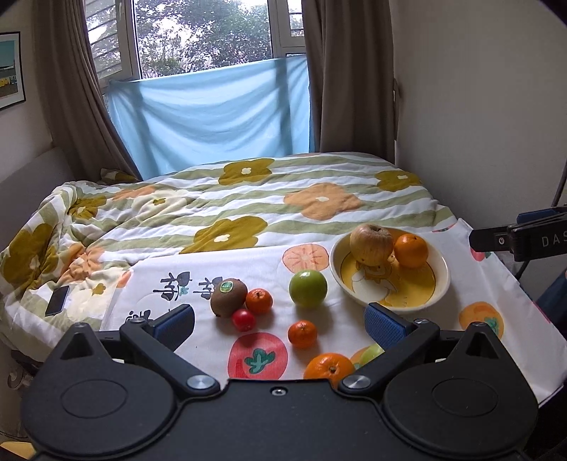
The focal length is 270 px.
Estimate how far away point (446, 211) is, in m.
0.805
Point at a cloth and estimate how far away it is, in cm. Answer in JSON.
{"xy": [496, 284], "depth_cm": 32.7}
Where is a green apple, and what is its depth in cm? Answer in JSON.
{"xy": [307, 287], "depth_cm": 35.2}
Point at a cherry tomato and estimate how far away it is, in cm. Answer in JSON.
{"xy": [243, 320], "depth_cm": 33.9}
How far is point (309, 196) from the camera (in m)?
1.013
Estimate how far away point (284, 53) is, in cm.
129.3
